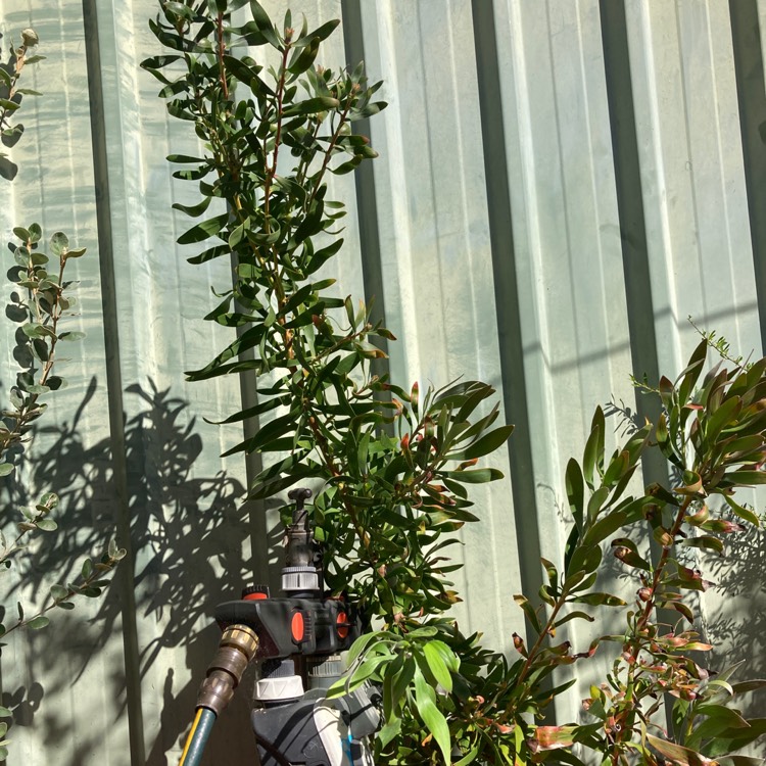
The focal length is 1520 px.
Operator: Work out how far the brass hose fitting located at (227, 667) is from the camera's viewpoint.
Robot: approximately 1.168m
